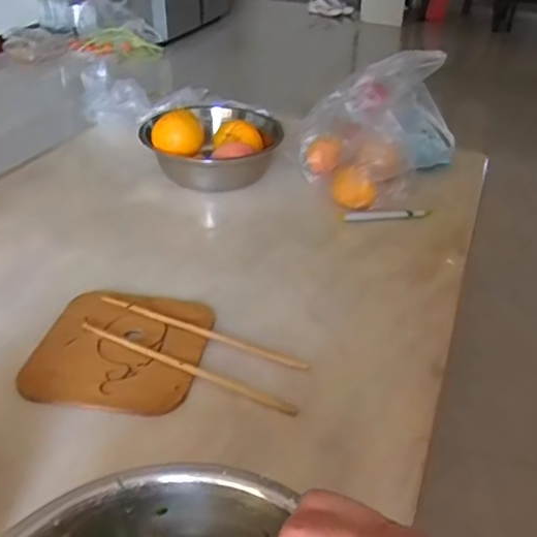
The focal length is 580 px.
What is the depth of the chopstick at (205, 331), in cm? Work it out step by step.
Edge pixels: (101, 297), (308, 368)
True span ≈ 22.9 cm
Span in the image = √((308 - 101)² + (368 - 297)²) = 219 px
Distance from the camera = focal length · true span / span in the image = 580 · 22.9 / 219 = 60.6 cm
